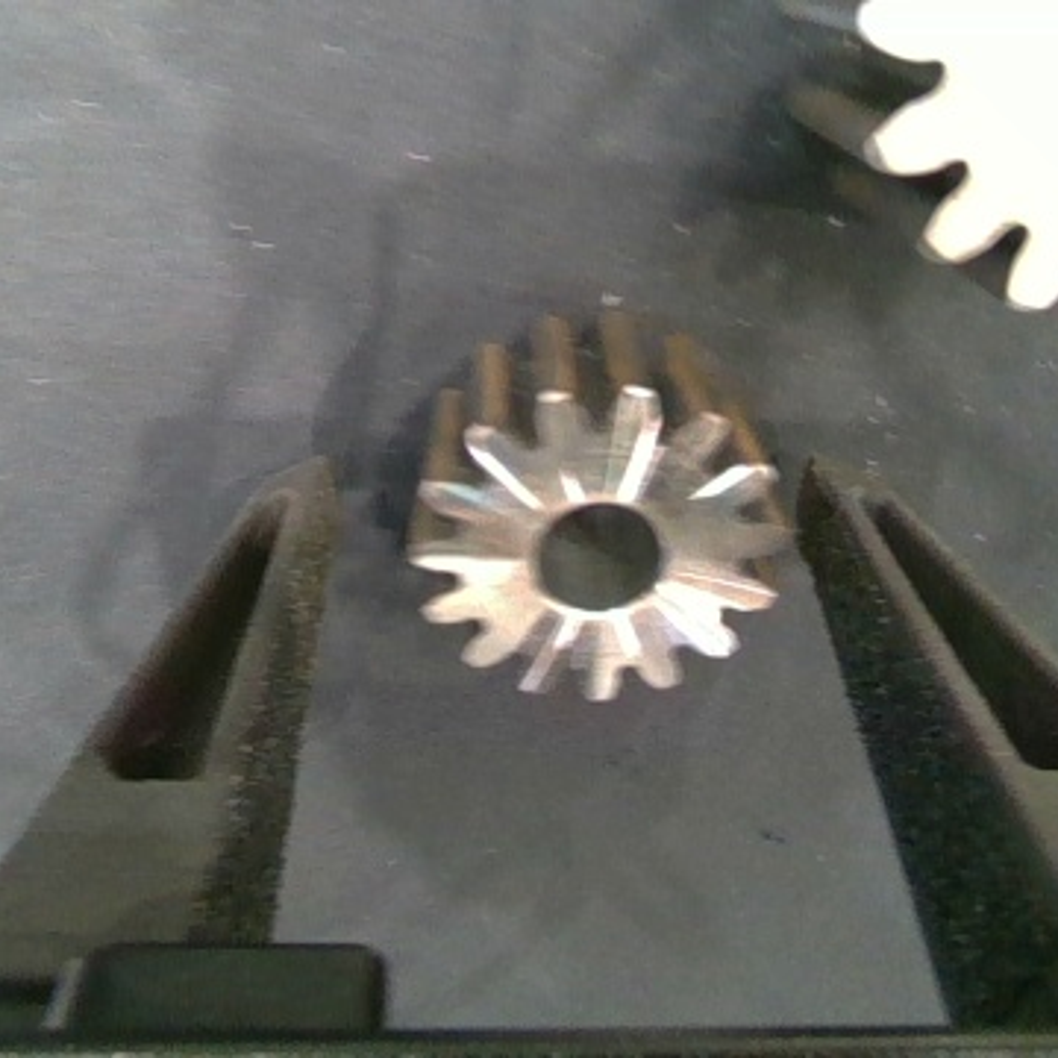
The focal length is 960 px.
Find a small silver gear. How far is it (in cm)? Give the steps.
Location: (630, 480)
Edge pixels: (409, 556), (785, 530)
Apparent size = sqrt((785 - 409)^2 + (556 - 530)^2) = 377 px
Actual size: about 4.1 cm
Distance = focal length * actual size / apparent size = 960 * 4.1 / 377 = 10.4 cm
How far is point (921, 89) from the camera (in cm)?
10.0
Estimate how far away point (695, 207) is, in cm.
11.0
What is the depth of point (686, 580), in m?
0.106
